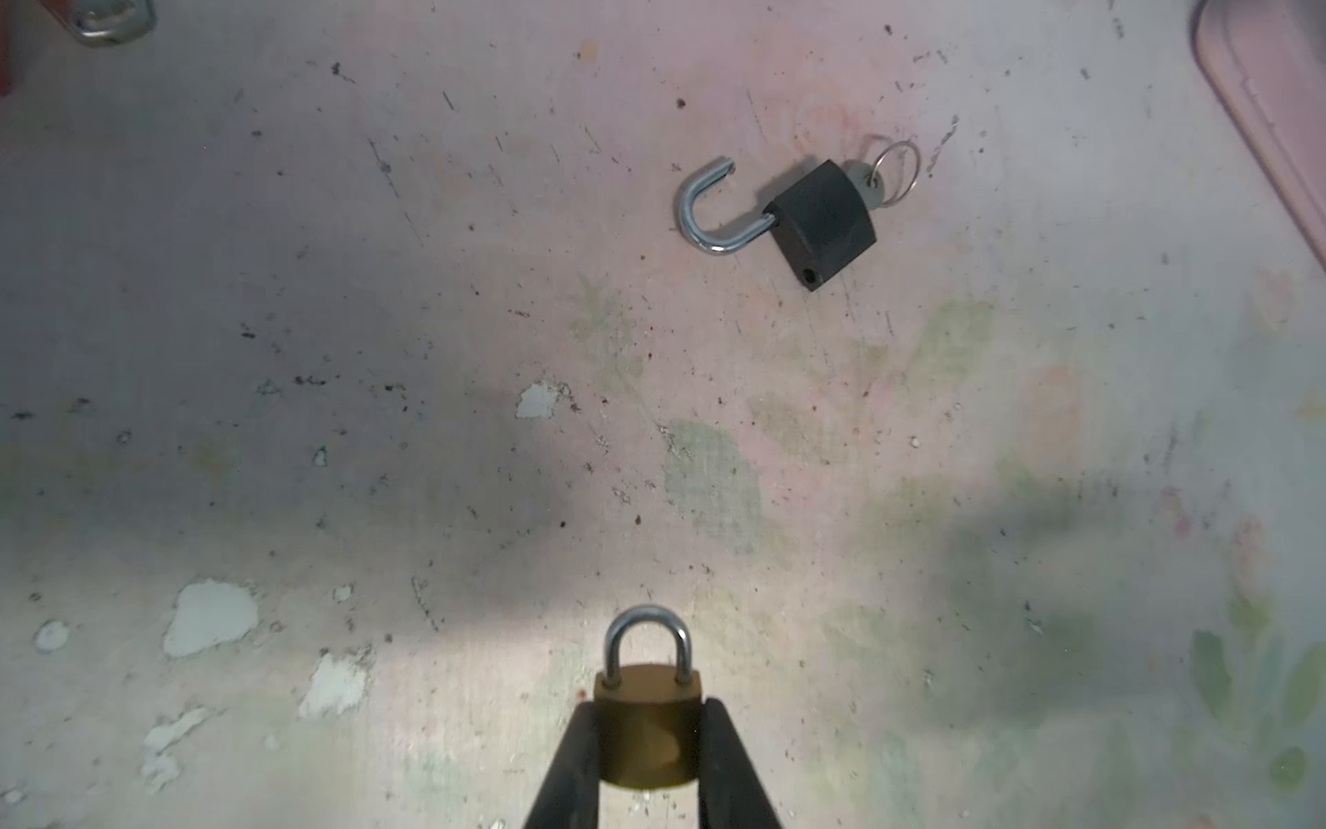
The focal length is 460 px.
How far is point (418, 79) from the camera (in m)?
0.135
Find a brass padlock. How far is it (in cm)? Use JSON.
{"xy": [646, 698], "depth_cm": 8.6}
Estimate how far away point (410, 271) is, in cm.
13.5
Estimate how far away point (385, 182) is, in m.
0.133
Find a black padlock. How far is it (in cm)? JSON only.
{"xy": [817, 217], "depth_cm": 15.7}
